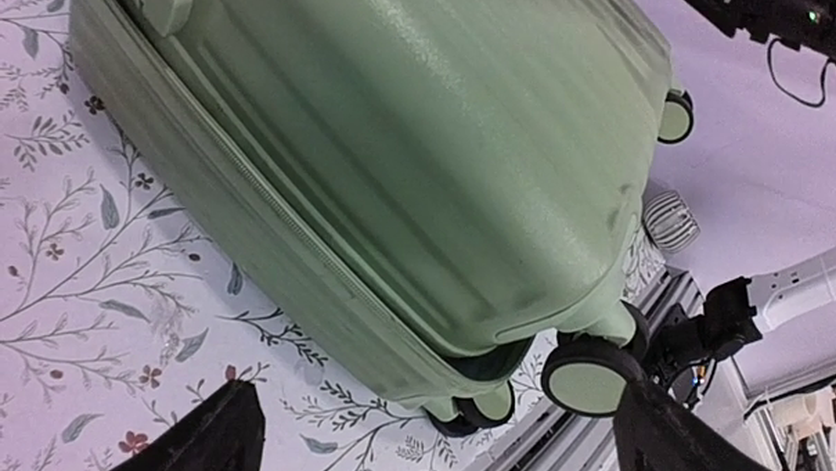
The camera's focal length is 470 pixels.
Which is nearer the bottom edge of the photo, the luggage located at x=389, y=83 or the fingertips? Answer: the fingertips
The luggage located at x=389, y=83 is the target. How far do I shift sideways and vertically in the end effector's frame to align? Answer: left: 20 mm and up: 39 mm
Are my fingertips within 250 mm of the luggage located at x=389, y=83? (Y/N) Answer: Y
